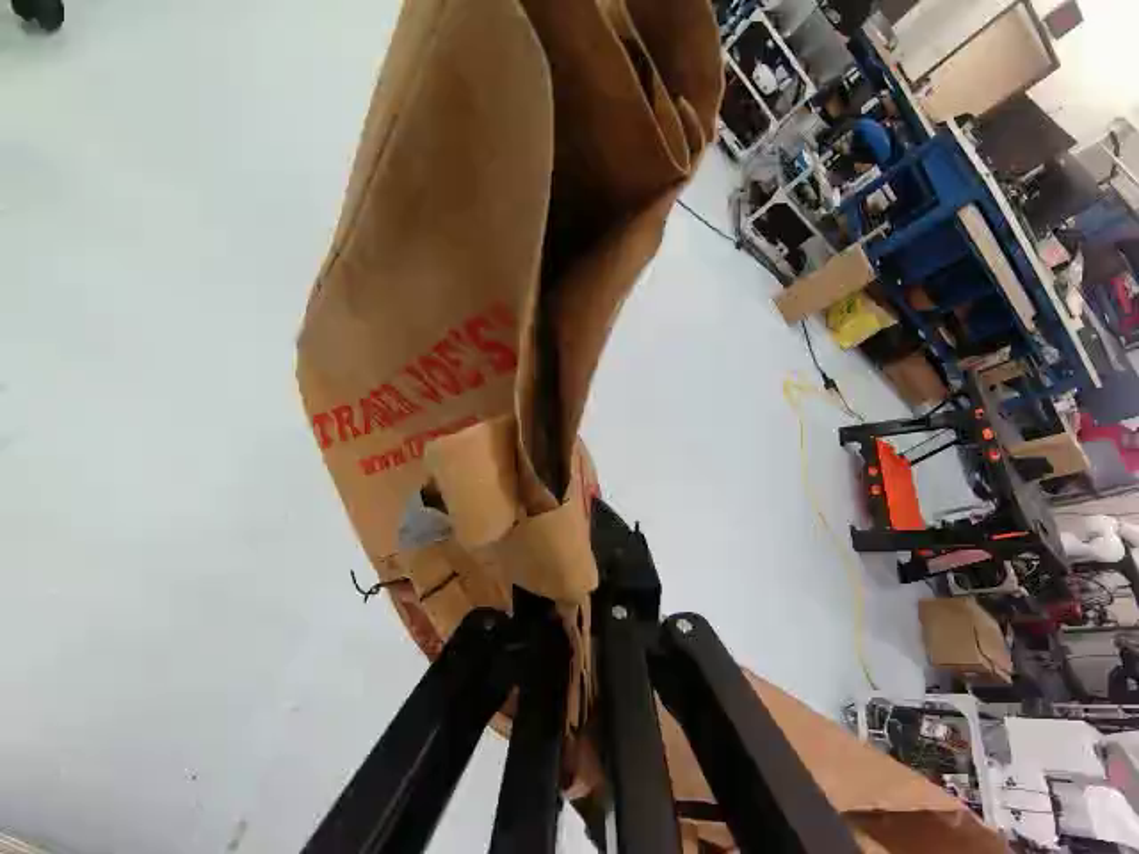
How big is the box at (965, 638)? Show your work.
Real size ≈ 38.5 cm
Endpoints: (962, 596), (968, 676)
Size in the image = √((968 - 962)² + (676 - 596)²) = 80 px
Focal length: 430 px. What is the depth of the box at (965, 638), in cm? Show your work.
Depth = focal length × real size / size in the image = 430 × 38.5 / 80 = 206.9 cm
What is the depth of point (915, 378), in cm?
335.2
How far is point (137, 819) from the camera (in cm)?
56.3
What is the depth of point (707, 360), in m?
1.899
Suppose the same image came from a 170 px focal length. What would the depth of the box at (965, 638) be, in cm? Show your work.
Depth = focal length × real size / size in the image = 170 × 38.5 / 80 = 81.8 cm
